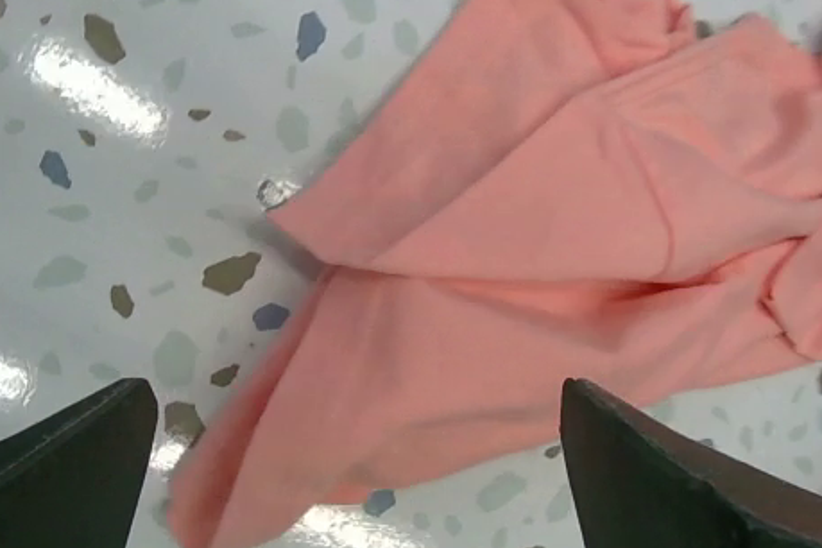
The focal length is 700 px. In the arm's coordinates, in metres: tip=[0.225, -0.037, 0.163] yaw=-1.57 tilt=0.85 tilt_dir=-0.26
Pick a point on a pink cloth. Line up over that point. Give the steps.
Pink cloth: pixel (625, 203)
Going straight down, the gripper lands at: (263, 324)
Offset right in the picture ~ 0.149 m
Offset up in the picture ~ 0.054 m
Picture right, in the arm's axes = (cos(yaw), sin(yaw)) = (cos(-1.57), sin(-1.57)) = (0.001, -1.000)
Picture up, in the arm's axes = (-sin(yaw), cos(yaw)) = (1.000, 0.001)
Move = offset right * picture right + offset up * picture up = 0.149 * (0.001, -1.000) + 0.054 * (1.000, 0.001) = (0.054, -0.149) m
Goal = tip + move = (0.225, -0.037) + (0.054, -0.149) = (0.279, -0.186) m
Distance to move = sqrt(0.054**2 + (-0.149)**2) = 0.158 m
Lined up to begin with (within 0.02 m)? 0.158 >= 0.02, so no
